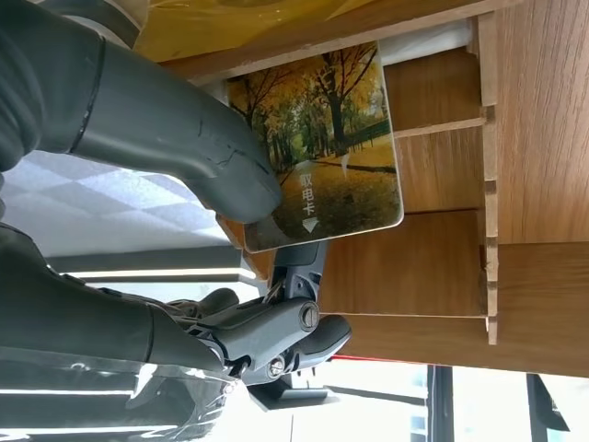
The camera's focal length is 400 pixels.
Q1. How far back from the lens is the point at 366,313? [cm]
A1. 19.8 centimetres.

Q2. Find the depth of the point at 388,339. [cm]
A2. 21.4 centimetres.

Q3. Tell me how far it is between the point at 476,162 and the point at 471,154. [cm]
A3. 0.5 centimetres.

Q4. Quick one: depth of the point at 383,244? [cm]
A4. 20.8 centimetres.

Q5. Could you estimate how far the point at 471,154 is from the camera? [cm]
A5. 17.1 centimetres.

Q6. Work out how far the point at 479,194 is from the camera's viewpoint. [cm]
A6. 18.8 centimetres.

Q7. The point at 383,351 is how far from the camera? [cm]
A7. 21.3 centimetres.

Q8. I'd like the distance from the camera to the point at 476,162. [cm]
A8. 17.4 centimetres.

